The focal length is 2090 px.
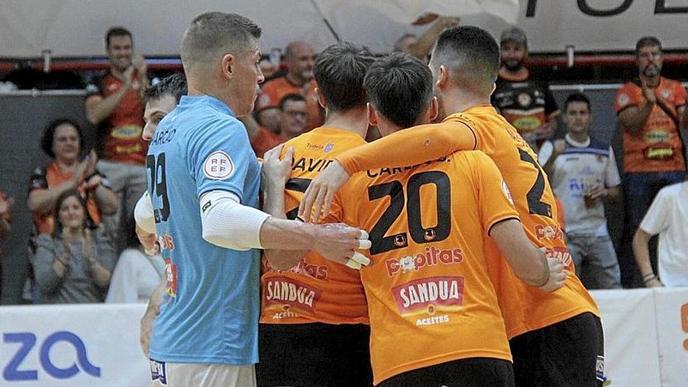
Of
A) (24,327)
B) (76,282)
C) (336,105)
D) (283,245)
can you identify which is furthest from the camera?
(76,282)

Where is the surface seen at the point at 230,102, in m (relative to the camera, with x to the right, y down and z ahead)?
(-0.44, -0.35, 8.09)

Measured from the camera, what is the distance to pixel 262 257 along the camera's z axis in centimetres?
836

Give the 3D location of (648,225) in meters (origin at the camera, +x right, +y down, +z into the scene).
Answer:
(2.65, 0.28, 18.13)

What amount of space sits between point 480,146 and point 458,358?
50.6 inches

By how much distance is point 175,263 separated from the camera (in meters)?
7.82

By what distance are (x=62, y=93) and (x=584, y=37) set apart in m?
5.58

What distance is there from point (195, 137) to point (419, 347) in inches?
43.8

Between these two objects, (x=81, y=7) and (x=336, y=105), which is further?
(x=81, y=7)

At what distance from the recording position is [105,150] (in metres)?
18.8

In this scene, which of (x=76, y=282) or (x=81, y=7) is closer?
(x=76, y=282)

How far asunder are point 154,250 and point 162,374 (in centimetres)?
166

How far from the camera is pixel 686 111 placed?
2009 centimetres

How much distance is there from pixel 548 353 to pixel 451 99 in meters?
1.20

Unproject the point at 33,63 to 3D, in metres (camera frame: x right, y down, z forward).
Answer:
(-3.09, -1.29, 20.75)

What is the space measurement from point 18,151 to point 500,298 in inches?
476

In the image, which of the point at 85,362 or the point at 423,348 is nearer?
the point at 423,348

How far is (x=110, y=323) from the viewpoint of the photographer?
46.0 ft

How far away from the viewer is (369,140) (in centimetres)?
1152

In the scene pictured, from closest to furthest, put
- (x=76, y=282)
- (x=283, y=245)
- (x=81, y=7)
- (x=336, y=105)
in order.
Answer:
(x=283, y=245), (x=336, y=105), (x=76, y=282), (x=81, y=7)

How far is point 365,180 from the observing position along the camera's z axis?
809cm

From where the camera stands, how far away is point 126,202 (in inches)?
735

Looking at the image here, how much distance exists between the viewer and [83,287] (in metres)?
17.6
